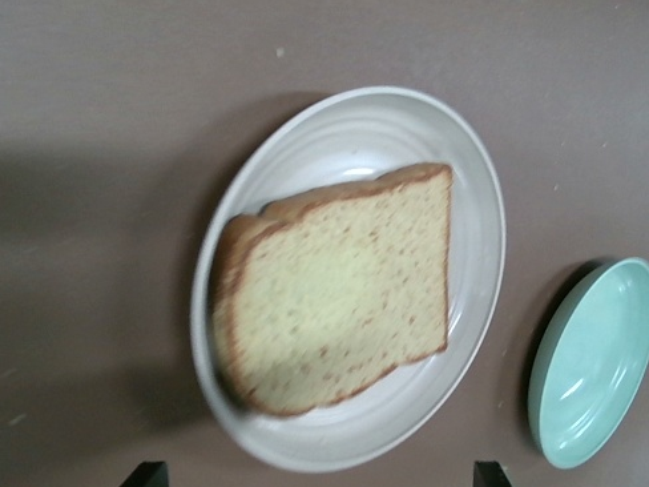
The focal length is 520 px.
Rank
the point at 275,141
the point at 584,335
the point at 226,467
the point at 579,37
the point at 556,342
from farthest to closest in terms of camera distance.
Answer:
the point at 584,335
the point at 556,342
the point at 579,37
the point at 226,467
the point at 275,141

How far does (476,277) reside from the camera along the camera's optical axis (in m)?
0.322

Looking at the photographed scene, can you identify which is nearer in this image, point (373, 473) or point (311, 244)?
point (311, 244)

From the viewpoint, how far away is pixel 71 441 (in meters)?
0.217

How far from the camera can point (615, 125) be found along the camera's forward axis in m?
0.420

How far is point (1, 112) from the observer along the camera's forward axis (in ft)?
0.604

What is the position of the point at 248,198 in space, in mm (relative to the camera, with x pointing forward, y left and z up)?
(221, 32, 18)

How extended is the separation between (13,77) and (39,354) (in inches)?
4.00

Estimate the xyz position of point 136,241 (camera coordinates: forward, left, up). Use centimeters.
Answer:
(21.7, 7.7, 0.0)

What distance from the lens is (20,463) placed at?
0.207 meters

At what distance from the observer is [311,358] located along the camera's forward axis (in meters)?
0.253

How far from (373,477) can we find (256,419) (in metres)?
0.130

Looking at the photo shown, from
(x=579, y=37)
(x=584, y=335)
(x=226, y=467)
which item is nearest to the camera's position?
(x=226, y=467)

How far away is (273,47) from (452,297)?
0.180 meters

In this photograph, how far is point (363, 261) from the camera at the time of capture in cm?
26.3

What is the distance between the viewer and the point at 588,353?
1.541 ft

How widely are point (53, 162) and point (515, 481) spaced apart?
447mm

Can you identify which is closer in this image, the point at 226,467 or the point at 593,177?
the point at 226,467

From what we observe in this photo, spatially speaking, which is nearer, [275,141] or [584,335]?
[275,141]

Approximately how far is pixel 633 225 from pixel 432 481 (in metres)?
0.312

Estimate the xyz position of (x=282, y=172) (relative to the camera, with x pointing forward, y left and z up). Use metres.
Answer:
(0.233, 0.018, 0.031)

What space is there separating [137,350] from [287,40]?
0.153m

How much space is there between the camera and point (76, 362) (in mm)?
213
